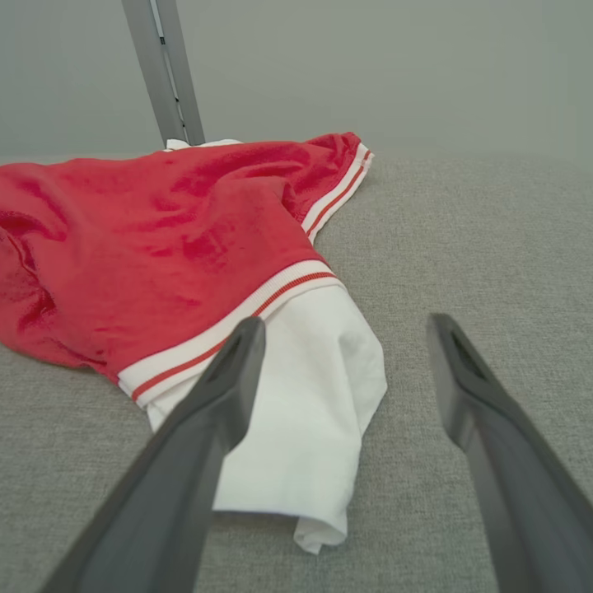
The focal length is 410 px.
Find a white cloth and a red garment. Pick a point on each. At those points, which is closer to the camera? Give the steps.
White cloth: at (288, 470), depth ≈ 14.3 cm
Red garment: at (117, 252), depth ≈ 22.4 cm
Comparison: 14.3 < 22.4
Answer: white cloth
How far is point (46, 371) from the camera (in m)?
0.197
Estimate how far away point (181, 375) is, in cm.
17.9
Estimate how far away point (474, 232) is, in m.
0.289
